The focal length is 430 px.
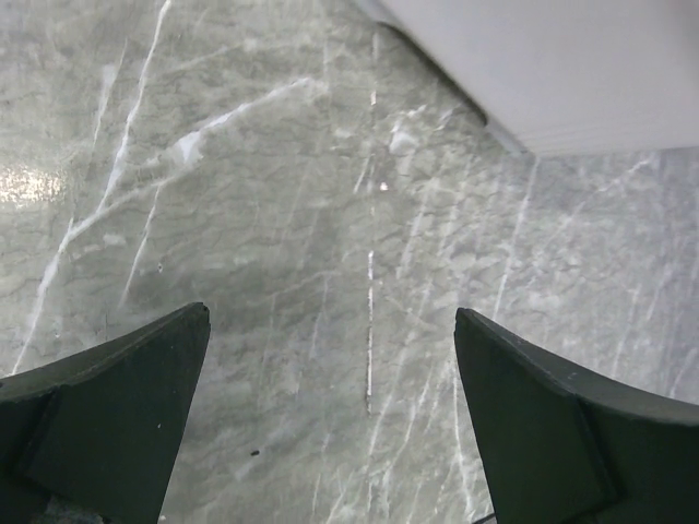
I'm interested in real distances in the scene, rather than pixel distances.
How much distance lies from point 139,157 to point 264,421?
15.0cm

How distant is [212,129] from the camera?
8.44 inches

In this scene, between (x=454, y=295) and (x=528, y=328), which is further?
(x=528, y=328)

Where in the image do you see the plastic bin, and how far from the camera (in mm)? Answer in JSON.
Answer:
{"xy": [568, 66], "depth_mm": 224}

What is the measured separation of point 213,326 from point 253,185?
0.077 meters

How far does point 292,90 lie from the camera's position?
0.238 metres

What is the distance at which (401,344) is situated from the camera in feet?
0.945

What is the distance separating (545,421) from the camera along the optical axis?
0.264 feet

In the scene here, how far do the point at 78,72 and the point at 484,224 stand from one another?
272 mm

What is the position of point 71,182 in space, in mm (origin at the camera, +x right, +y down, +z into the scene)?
(-119, -35, 182)

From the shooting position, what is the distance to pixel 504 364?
10.2cm

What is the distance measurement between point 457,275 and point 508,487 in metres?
0.226

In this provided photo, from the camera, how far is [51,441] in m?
0.071

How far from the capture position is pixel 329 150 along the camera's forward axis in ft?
0.828

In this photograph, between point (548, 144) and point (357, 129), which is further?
point (548, 144)

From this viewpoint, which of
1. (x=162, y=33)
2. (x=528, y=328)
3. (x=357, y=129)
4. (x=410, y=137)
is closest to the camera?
(x=162, y=33)

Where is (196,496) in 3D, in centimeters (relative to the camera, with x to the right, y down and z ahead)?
(-7.7, 11.8, 21.5)

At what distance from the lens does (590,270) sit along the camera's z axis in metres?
0.421
